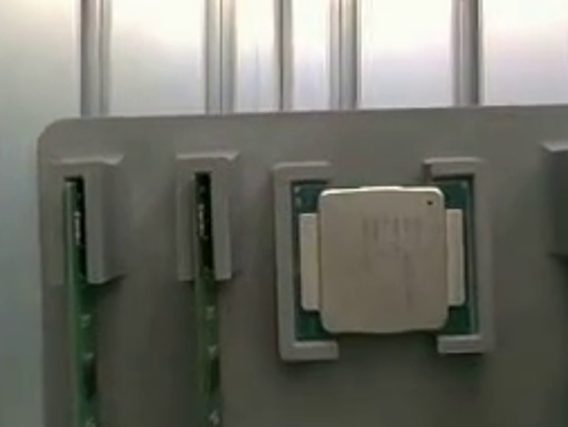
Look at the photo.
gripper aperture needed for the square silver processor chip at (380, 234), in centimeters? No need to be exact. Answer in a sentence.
The span of the square silver processor chip at (380, 234) from edge to edge is 4 cm.

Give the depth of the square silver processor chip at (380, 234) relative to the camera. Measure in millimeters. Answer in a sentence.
Looking through the camera, the square silver processor chip at (380, 234) is about 263 mm away.

